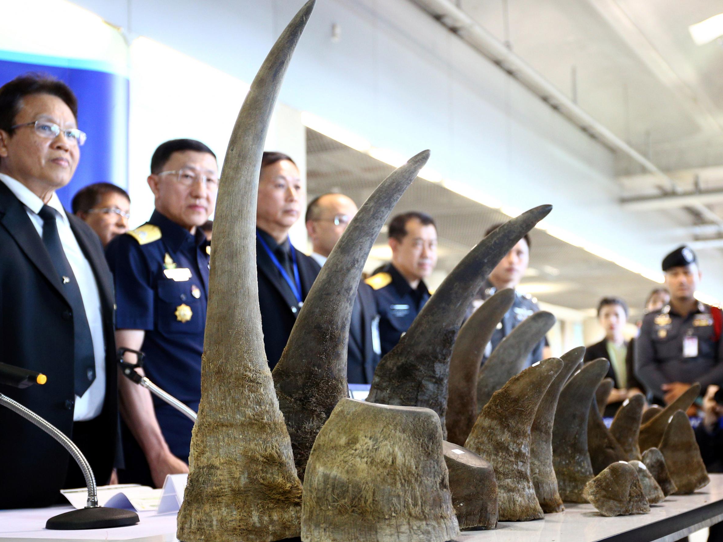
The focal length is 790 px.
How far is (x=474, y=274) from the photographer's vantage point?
92 cm

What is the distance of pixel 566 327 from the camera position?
19.1 m

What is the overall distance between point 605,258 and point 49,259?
9.72 metres

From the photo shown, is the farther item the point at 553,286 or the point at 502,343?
the point at 553,286

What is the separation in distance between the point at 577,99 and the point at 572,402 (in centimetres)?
806

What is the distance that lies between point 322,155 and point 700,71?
14.2 feet

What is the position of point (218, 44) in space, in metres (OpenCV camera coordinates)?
(-0.73, -1.16, 4.05)

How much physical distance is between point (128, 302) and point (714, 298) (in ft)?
47.6

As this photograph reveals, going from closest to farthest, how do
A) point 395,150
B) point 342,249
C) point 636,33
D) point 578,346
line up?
point 342,249 → point 578,346 → point 395,150 → point 636,33

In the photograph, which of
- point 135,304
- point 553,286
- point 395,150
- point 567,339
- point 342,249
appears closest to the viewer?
point 342,249

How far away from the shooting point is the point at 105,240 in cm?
302

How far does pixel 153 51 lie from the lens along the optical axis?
11.8 ft

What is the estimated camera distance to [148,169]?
3440 mm

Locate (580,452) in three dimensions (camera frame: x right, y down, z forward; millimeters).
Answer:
(325, 270, 1178)

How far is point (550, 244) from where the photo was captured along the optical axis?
9.66m

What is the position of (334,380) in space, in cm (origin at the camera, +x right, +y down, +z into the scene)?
(-3, 12, 86)

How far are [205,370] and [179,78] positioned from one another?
318 centimetres

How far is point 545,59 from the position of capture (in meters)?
7.58

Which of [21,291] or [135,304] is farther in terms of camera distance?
[135,304]

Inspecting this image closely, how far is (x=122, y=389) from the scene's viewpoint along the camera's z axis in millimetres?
2092

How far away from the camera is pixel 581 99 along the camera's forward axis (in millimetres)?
8746

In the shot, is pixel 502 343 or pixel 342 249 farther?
pixel 502 343

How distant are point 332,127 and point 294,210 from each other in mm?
2518
